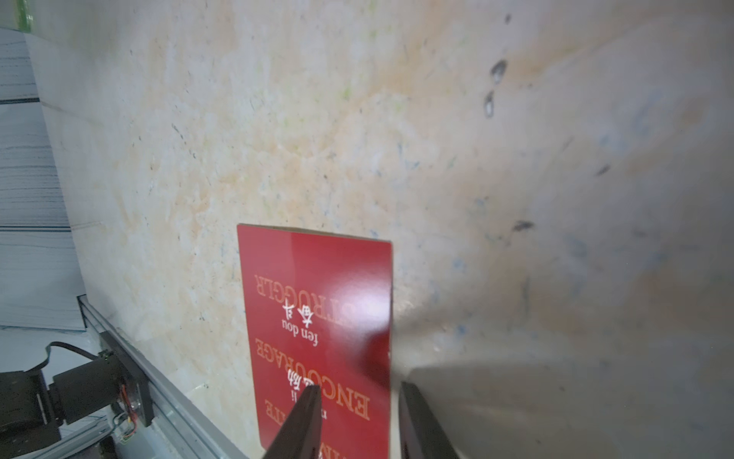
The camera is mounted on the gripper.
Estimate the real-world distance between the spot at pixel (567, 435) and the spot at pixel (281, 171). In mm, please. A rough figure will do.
126 mm
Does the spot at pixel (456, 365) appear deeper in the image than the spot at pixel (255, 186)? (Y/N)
N
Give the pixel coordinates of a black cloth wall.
No black cloth wall visible
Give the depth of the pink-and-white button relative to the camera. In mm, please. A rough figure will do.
Pink-and-white button not visible
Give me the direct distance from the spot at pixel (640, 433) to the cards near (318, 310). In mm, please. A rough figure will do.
99 mm
